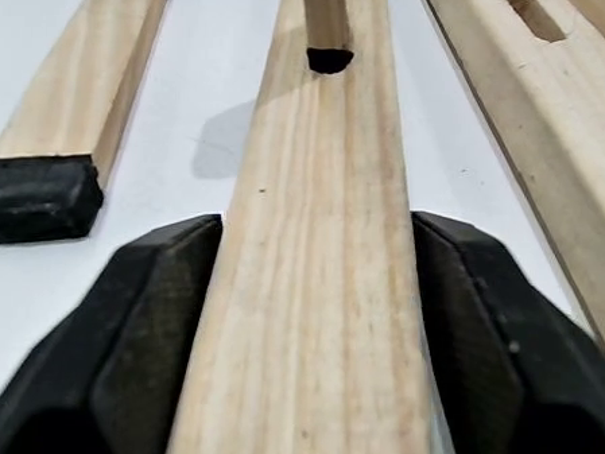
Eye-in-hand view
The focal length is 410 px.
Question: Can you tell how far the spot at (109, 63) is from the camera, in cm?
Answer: about 13.1 centimetres

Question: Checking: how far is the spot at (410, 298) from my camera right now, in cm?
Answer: about 7.2 centimetres

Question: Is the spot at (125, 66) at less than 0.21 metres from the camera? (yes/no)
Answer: yes

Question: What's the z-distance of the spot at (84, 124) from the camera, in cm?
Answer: about 11.4 centimetres

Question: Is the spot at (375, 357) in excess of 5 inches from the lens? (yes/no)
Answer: no

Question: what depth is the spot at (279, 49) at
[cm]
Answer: about 12.6 centimetres

